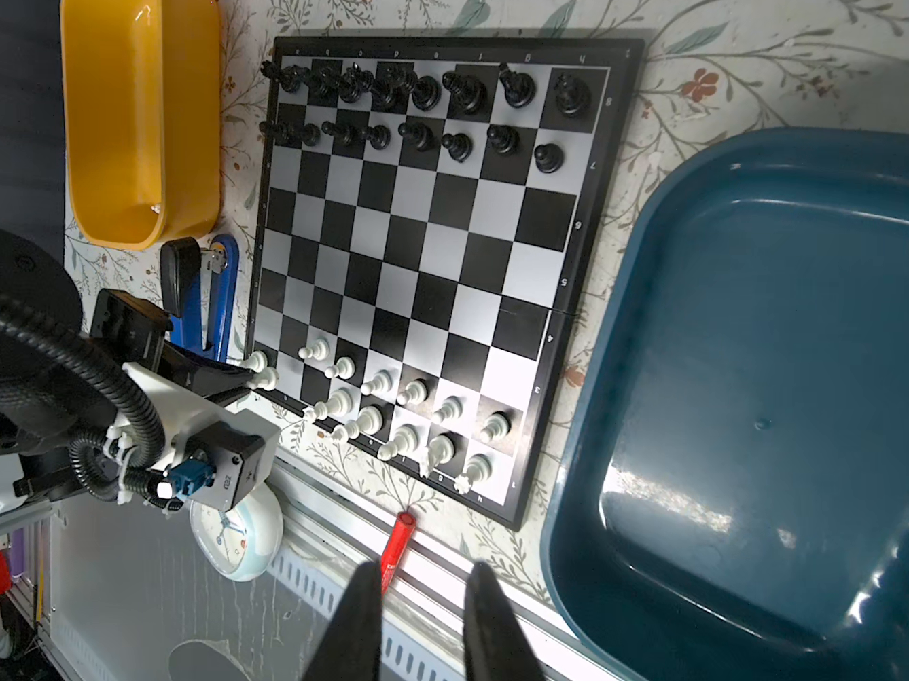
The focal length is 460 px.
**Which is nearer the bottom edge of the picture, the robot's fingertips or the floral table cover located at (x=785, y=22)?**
The robot's fingertips.

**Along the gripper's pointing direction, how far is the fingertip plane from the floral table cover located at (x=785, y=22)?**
About 7.8 inches.

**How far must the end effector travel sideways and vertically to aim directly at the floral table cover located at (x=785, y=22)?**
Right 7.1 inches, then up 4.4 inches.

